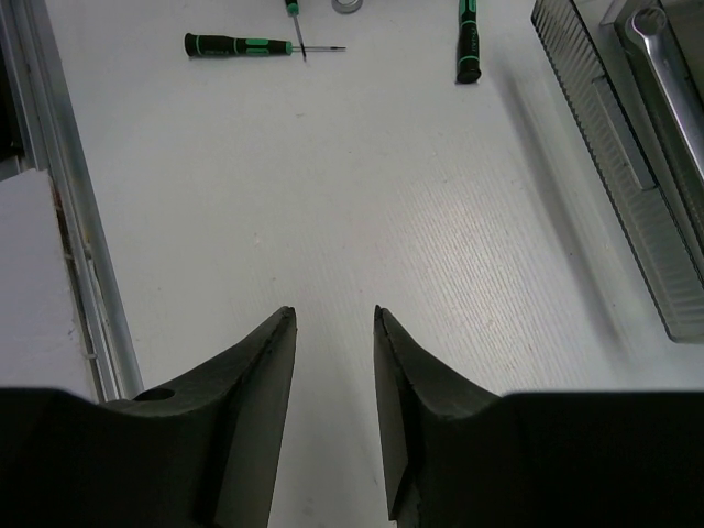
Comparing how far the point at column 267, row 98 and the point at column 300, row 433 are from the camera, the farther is the point at column 267, row 98.
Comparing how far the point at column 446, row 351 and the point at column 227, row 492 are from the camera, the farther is the point at column 446, row 351.
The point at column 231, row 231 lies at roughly 36.5 cm from the camera.
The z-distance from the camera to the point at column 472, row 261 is 33.1 cm.
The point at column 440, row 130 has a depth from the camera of 35.3 cm.
